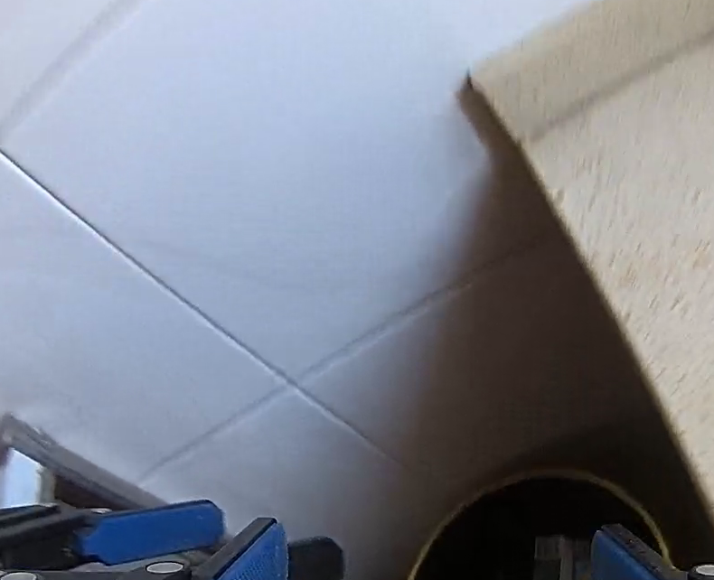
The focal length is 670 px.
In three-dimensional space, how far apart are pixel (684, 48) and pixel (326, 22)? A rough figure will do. Approximately 175 mm.
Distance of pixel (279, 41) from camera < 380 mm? yep
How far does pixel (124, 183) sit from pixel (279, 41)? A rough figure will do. approx 109 mm
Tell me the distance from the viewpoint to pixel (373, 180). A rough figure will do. It's 353 mm away.
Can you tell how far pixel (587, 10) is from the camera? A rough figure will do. Its depth is about 294 mm.
